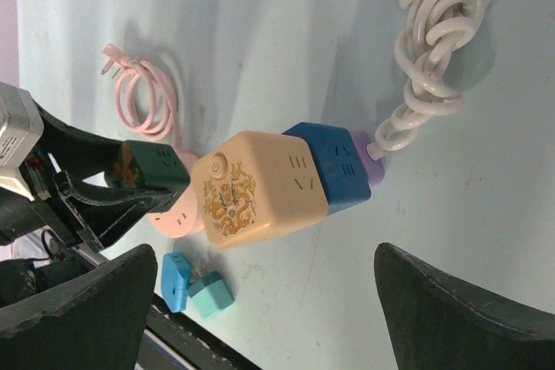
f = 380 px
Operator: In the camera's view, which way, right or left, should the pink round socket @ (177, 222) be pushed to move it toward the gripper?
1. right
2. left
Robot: 1. right
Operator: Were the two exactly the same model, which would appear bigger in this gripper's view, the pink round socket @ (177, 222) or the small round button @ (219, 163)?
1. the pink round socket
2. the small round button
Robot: 2. the small round button
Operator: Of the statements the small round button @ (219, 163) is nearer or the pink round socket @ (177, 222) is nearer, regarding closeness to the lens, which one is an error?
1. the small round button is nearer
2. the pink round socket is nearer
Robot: 2. the pink round socket is nearer
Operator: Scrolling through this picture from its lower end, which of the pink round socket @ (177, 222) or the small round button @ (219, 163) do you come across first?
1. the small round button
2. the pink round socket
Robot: 2. the pink round socket
